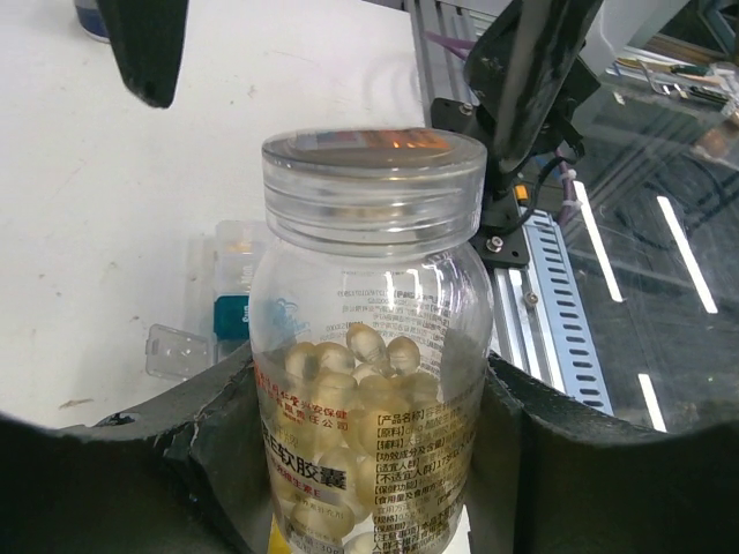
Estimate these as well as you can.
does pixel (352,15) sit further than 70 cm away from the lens no
